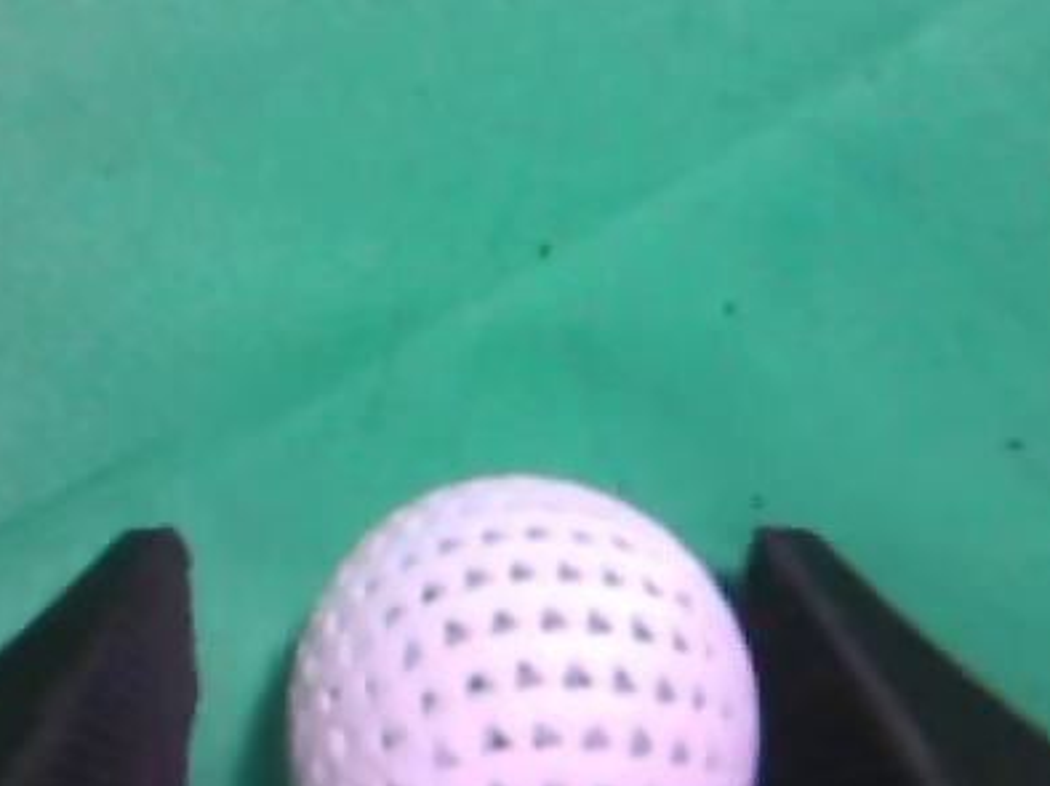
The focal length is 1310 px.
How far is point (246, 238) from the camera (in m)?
0.136
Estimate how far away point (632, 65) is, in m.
0.135
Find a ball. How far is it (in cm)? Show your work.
Position in the image: (528, 715)
Edges: (289, 722), (758, 722)
Span in pixels = 758 - 289 = 469 px
True span: about 3.8 cm
Distance = focal length * true span / span in pixels = 1310 * 3.8 / 469 = 10.6 cm
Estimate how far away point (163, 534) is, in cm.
11.4
